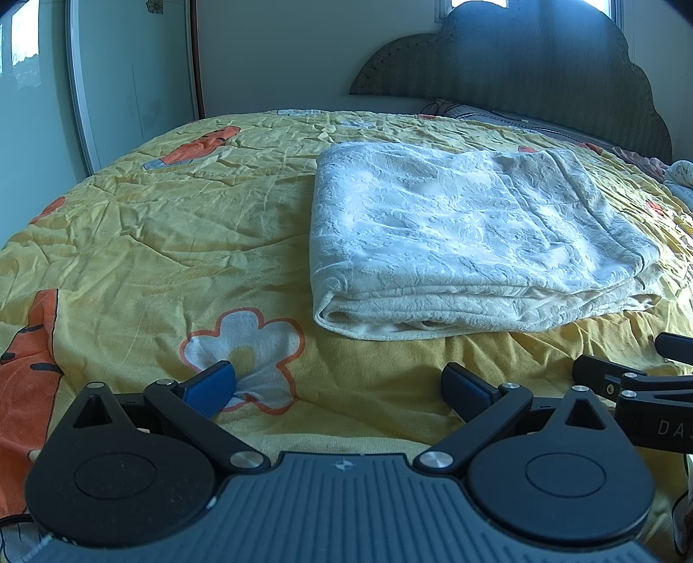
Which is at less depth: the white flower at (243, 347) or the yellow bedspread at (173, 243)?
white flower
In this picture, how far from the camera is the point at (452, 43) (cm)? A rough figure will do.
103
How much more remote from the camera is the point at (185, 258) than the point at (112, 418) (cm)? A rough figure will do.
15
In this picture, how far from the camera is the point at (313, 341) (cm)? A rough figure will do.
16
